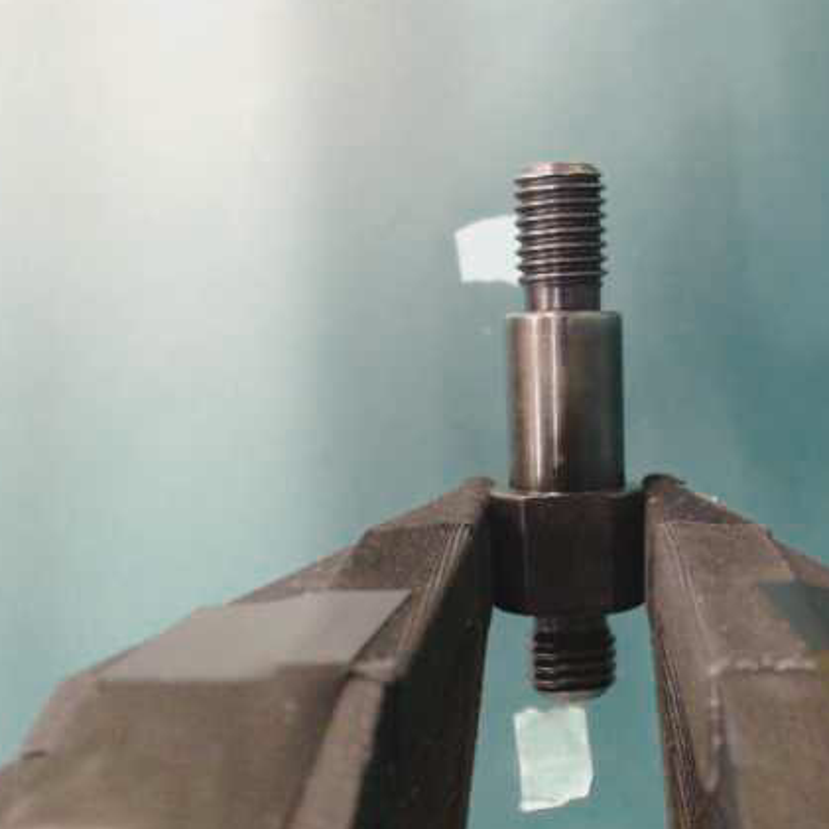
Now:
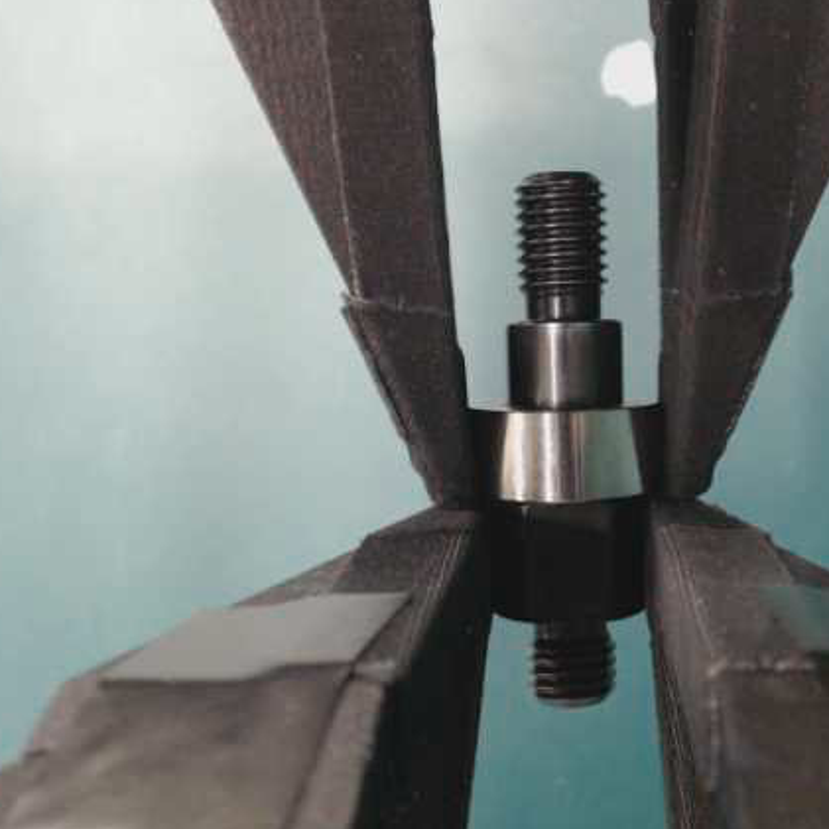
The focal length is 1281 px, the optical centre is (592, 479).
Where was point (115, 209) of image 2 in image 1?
out of view
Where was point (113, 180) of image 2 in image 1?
out of view
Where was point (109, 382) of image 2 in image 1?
out of view
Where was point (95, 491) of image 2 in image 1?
out of view
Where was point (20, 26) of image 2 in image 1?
out of view
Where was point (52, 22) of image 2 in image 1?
out of view
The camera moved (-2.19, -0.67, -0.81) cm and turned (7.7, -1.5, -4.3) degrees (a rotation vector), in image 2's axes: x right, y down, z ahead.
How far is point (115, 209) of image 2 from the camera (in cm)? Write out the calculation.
Match in image 1: out of view, so can't triangulate
Estimated depth ≈ 27.6 cm
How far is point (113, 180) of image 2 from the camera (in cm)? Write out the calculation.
Match in image 1: out of view, so can't triangulate
Estimated depth ≈ 27.9 cm
